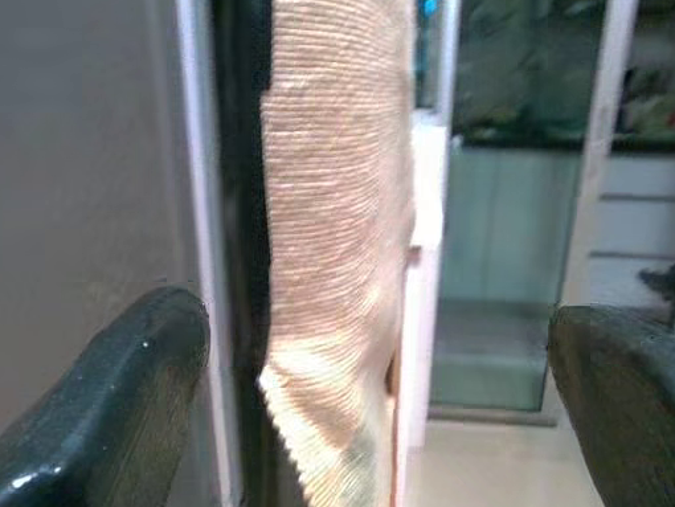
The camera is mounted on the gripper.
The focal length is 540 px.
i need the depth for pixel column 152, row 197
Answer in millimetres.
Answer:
139 millimetres
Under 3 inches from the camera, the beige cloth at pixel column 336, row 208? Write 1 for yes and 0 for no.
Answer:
0
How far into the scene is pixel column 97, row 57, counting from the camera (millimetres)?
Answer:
129 millimetres
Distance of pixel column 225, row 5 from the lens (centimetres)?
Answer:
12 centimetres
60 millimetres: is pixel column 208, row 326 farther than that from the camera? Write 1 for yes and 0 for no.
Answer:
1
